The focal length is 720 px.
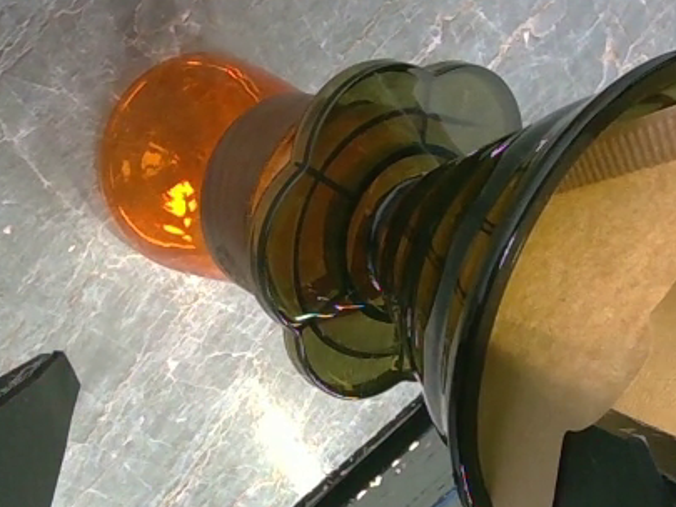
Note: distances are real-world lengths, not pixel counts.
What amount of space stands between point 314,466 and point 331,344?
0.226 metres

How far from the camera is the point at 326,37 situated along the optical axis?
1.069 ft

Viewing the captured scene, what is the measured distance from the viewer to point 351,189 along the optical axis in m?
0.180

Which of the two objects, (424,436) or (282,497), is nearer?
(282,497)

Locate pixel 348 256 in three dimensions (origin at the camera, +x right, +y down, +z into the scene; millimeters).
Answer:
(2, 1, 182)

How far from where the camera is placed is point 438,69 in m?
0.191

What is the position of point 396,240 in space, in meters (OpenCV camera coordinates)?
(0.012, -0.003, 0.155)

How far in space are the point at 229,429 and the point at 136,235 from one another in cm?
12.1

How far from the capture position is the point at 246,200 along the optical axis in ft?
0.614

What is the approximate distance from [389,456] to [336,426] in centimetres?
5.4

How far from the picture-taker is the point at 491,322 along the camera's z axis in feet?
0.376

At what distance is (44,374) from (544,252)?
8.9 centimetres

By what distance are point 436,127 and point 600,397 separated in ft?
0.332

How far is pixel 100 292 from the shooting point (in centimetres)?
29.3

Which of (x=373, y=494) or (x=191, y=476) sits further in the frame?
(x=373, y=494)

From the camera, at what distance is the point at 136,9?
0.272 m

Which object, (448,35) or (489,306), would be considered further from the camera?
(448,35)

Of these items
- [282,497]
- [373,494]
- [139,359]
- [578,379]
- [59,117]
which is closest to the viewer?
[578,379]

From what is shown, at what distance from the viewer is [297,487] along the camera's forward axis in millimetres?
391

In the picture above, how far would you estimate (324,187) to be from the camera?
0.581 ft

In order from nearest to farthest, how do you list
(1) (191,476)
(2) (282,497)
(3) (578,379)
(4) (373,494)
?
(3) (578,379) → (1) (191,476) → (2) (282,497) → (4) (373,494)

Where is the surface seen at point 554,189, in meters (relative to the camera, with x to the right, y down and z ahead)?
(0.033, -0.010, 0.115)
